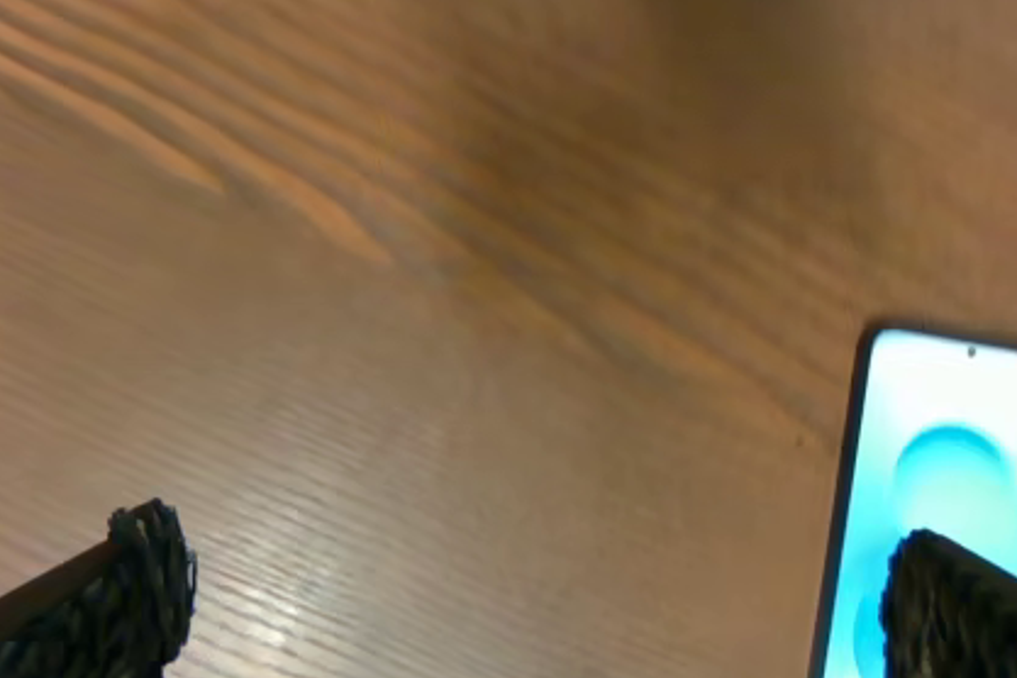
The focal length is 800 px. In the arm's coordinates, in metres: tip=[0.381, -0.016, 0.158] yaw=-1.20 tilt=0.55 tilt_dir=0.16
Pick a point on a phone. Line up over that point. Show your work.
Phone: pixel (957, 410)
Going straight down, the gripper lands at: (469, 444)
Offset right in the picture ~ 0.169 m
Offset up in the picture ~ 0.012 m
Picture right, in the arm's axes = (cos(yaw), sin(yaw)) = (cos(-1.20), sin(-1.20)) = (0.362, -0.932)
Picture up, in the arm's axes = (-sin(yaw), cos(yaw)) = (0.932, 0.362)
Move = offset right * picture right + offset up * picture up = 0.169 * (0.362, -0.932) + 0.012 * (0.932, 0.362) = (0.072, -0.153) m
Goal = tip + move = (0.381, -0.016) + (0.072, -0.153) = (0.453, -0.169) m
Length of the move = sqrt(0.072**2 + (-0.153)**2) = 0.169 m
Lined up to begin with (within 0.02 m)? 0.169 >= 0.02, so no
